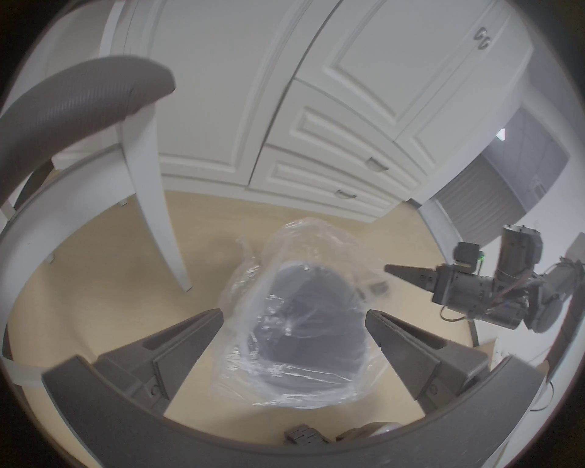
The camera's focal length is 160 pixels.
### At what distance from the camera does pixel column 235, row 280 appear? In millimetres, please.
419 millimetres

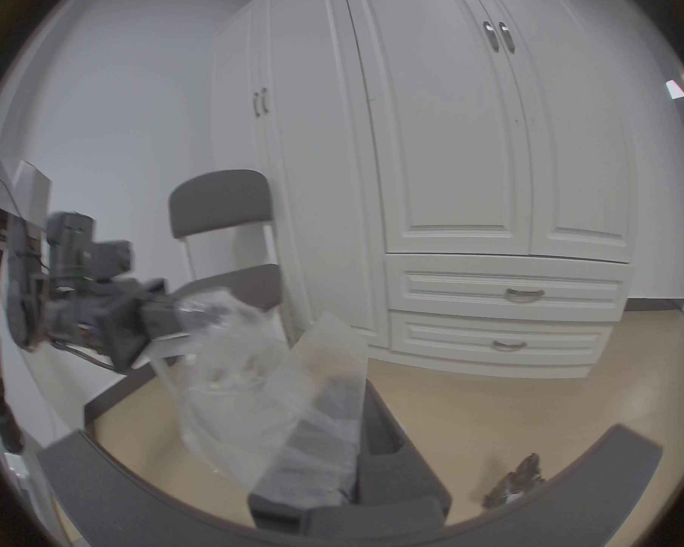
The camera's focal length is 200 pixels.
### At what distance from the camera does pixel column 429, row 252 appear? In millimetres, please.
510 millimetres

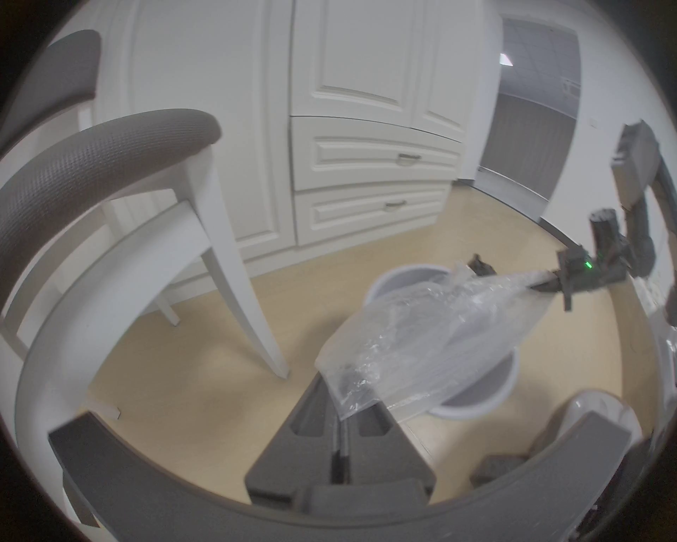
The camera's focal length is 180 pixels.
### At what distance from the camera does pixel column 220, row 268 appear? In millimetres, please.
138 millimetres

